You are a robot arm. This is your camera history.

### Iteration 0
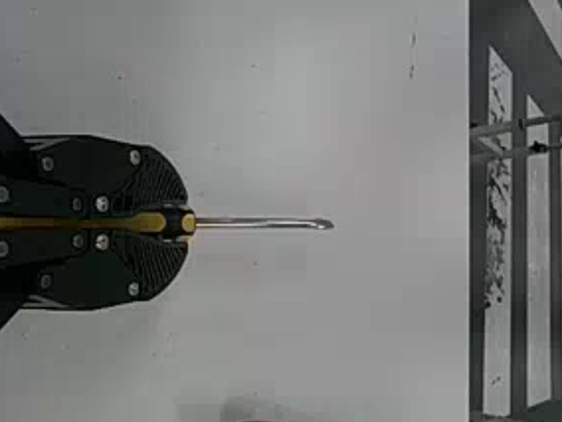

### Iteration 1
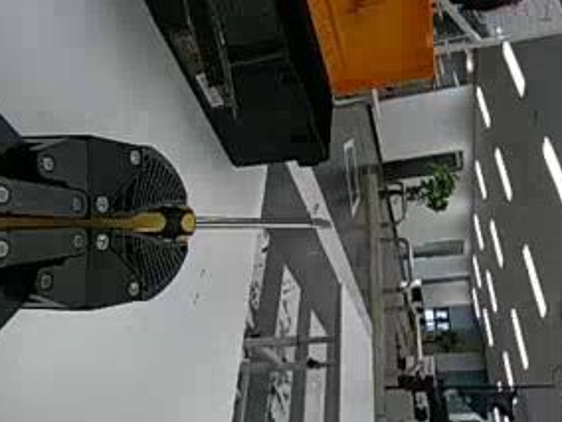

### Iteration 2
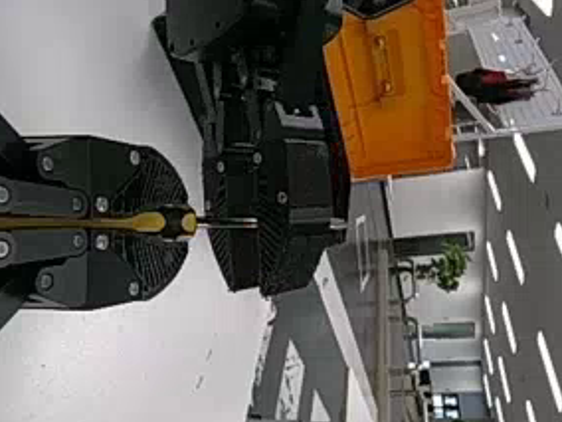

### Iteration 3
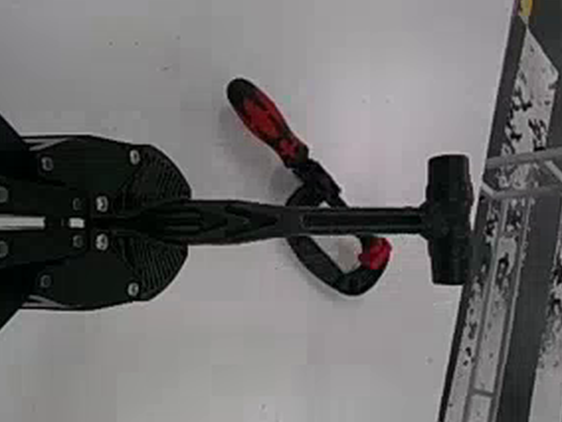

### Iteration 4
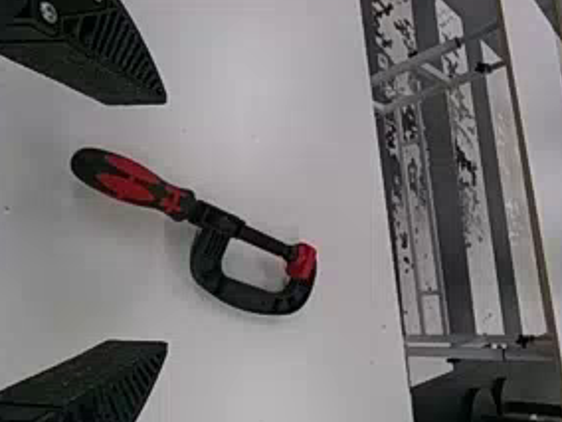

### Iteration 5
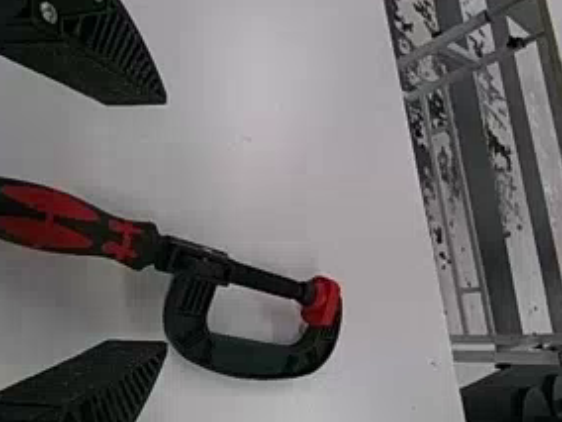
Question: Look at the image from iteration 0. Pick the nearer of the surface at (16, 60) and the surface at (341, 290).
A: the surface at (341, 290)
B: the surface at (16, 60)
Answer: B

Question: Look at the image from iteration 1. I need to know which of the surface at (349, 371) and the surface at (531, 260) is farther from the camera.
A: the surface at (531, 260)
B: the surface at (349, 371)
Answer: A

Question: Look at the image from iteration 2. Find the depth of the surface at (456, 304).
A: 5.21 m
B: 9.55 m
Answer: B

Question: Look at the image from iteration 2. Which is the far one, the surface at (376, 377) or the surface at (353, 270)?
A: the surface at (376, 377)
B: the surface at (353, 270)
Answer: A

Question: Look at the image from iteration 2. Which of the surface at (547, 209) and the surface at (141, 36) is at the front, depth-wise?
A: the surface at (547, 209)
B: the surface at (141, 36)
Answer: B

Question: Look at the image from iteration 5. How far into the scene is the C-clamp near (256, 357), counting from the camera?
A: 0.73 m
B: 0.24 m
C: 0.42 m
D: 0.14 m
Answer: B

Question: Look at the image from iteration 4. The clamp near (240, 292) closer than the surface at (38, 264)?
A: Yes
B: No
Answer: B

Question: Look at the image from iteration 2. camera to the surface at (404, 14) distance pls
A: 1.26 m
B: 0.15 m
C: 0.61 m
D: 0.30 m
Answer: C

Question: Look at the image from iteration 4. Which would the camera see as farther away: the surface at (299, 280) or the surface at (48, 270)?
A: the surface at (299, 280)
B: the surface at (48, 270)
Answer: A

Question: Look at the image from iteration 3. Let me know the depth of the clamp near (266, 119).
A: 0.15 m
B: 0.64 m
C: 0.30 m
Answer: C

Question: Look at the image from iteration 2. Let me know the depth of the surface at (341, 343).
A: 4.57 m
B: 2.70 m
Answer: A

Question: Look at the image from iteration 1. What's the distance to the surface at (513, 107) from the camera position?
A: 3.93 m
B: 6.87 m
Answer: B

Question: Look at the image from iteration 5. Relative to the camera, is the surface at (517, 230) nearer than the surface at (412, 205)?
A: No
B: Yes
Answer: A

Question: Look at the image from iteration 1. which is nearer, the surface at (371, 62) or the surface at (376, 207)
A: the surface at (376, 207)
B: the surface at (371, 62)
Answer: B

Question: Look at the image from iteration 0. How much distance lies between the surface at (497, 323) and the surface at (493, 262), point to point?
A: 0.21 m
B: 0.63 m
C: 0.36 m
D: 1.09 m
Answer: C

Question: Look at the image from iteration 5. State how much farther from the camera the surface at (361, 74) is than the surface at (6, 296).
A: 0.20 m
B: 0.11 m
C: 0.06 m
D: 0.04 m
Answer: A

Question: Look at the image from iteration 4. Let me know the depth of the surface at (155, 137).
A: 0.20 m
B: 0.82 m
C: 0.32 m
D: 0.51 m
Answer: C

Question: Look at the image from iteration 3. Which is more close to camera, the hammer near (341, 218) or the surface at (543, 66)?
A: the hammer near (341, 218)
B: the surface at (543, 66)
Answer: A

